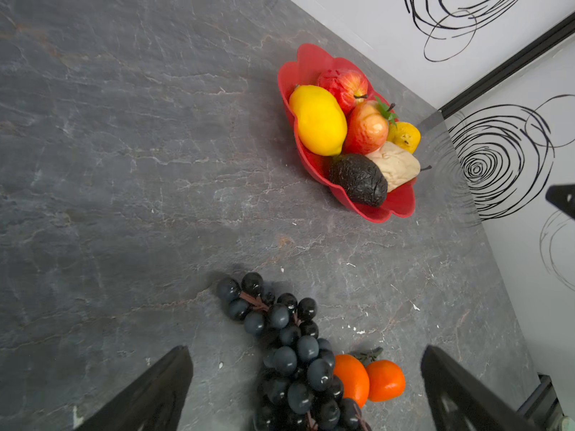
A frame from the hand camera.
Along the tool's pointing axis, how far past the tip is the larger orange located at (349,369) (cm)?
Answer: 7.4 cm
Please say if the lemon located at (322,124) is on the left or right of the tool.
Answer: right
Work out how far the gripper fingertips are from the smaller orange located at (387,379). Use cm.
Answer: 18.6 cm
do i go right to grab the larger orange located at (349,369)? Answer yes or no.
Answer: yes
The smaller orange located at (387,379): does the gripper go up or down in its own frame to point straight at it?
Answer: down
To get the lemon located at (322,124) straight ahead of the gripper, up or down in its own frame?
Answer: up
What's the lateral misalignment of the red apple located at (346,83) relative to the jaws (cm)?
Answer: right: 5.5 cm
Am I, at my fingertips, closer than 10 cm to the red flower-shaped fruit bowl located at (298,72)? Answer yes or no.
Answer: no
